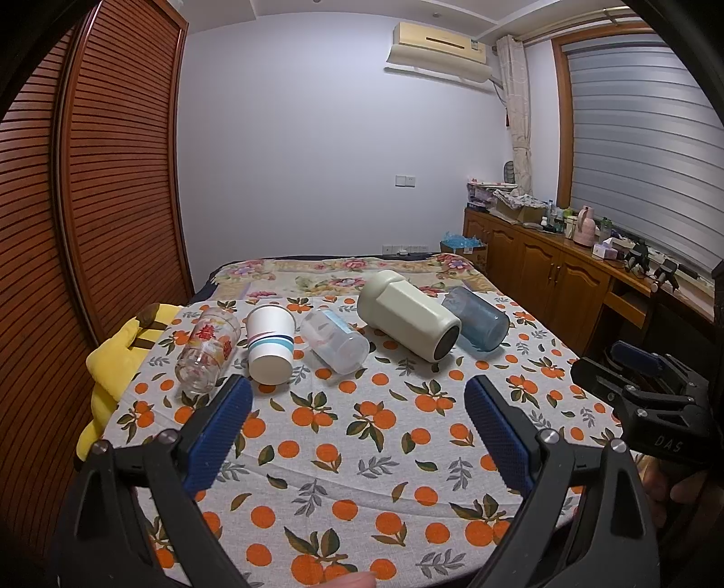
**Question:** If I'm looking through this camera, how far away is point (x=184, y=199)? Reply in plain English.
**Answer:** Point (x=184, y=199) lies at roughly 1.88 meters from the camera.

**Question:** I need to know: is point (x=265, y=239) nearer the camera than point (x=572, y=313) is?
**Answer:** No

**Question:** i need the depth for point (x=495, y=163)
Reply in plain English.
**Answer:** The picture puts point (x=495, y=163) at a depth of 2.19 meters.

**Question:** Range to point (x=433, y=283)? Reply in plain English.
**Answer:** In camera coordinates, point (x=433, y=283) has a depth of 1.33 meters.

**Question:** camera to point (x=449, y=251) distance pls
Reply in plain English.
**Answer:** The depth of point (x=449, y=251) is 2.08 meters.

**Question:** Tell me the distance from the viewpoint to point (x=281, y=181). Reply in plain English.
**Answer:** Relative to the camera, point (x=281, y=181) sits at a depth of 2.00 meters.

